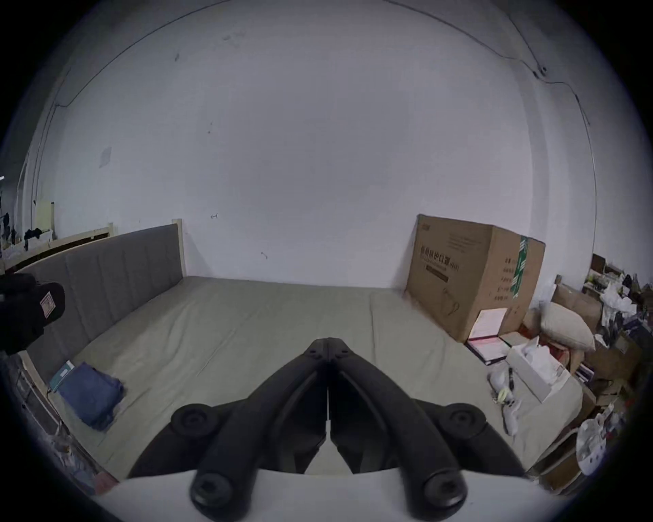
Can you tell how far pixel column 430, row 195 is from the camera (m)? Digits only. 1.043
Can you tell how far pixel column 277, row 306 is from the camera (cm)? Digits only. 86.3
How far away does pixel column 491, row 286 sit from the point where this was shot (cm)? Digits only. 57.9
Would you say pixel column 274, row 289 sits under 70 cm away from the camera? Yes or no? No.
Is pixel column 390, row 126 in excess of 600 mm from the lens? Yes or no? Yes.
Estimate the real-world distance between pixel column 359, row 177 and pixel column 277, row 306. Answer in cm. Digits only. 81.0
